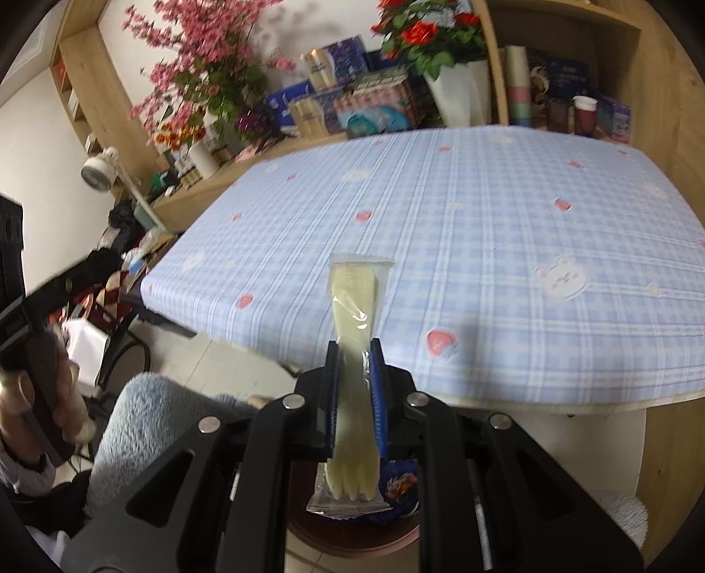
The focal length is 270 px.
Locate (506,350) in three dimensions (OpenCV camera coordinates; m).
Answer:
(0.132, 0.058, 0.201)

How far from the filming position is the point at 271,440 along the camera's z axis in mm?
62

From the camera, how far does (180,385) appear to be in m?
0.367

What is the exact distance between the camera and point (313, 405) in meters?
0.080

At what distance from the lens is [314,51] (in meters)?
0.641

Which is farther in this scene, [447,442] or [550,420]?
[550,420]

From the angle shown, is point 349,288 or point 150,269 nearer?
point 349,288

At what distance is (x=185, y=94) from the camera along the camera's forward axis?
2.531 ft

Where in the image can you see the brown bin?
(353,536)

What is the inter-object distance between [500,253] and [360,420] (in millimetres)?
251

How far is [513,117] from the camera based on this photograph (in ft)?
1.597

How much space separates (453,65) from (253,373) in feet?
3.489

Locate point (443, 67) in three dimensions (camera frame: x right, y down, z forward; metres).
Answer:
(0.203, -0.485, 0.443)

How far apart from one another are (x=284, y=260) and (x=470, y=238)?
25.5cm

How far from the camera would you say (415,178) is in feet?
1.407

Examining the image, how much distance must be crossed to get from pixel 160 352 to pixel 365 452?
4.856 ft

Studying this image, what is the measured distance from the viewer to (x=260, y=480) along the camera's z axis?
0.048 meters

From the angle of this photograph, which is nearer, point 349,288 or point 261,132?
point 349,288

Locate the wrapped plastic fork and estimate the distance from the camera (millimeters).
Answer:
(355, 353), 116 millimeters
